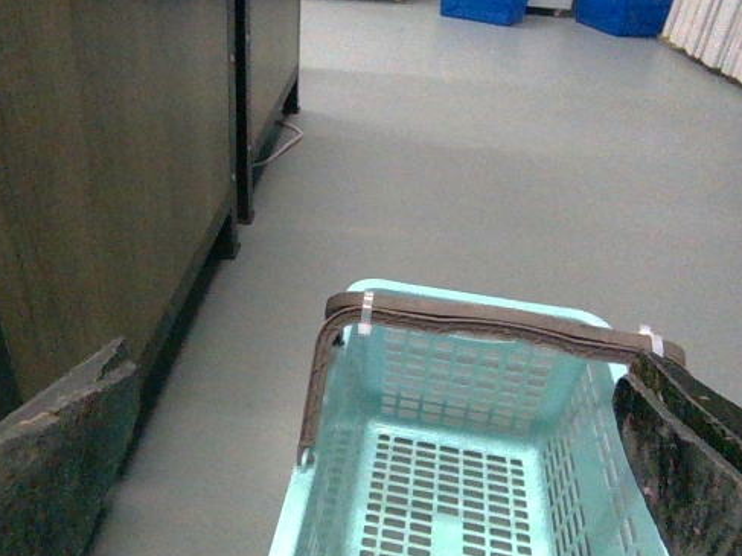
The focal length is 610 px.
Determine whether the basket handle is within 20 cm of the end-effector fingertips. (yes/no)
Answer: No.
